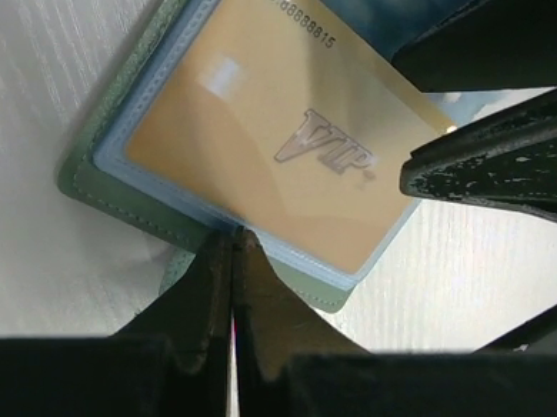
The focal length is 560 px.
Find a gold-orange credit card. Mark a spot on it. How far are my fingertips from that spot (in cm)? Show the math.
Where the fingertips would meet: at (233, 244), depth ≈ 14.9 cm
Gold-orange credit card: at (282, 120), depth ≈ 13.8 cm
Forward = object depth − fingertip depth = 13.8 − 14.9 = -1.1 cm
Right of the fingertips ≈ 1.2 cm
Down from the fingertips ≈ -3.2 cm
Straight-line distance = √(forward² + right² + down²) = √((-1.1)² + 1.2² + (-3.2)²) = 3.6 cm
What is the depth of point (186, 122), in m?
0.130
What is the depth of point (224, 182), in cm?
13.9
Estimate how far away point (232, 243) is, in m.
0.134
